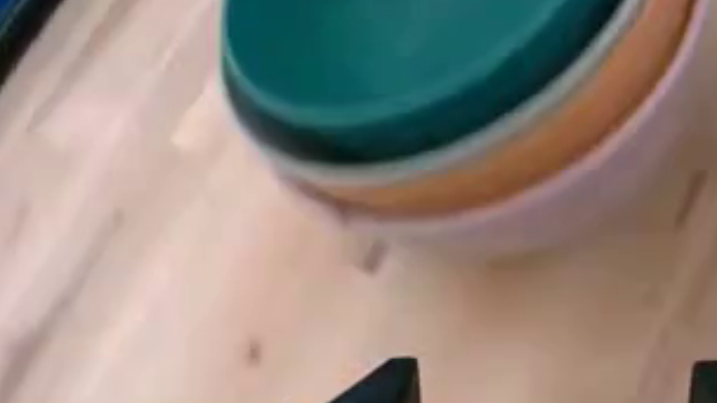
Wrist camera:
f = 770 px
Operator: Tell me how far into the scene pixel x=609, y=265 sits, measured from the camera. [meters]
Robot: 0.31 meters from the camera.
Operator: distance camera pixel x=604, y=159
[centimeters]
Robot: Close to 23 centimeters.
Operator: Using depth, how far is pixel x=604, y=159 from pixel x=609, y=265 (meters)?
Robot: It comes to 0.09 meters.
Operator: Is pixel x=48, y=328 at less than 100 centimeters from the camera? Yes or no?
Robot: yes
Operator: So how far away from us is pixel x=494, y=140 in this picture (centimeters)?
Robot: Approximately 22 centimeters.
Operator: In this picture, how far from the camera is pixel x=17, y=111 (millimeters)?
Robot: 570 millimeters or so.
